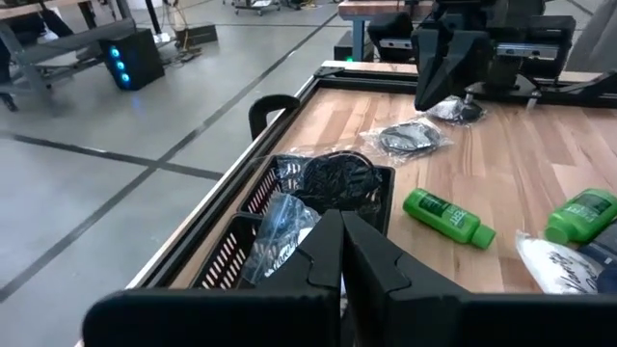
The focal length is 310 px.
[INFO] gripper opening for the green tube seen at 459,225: 0.03 metres.
[INFO] further back: the white packet seen at 564,274 or the black tray seen at 285,164: The black tray.
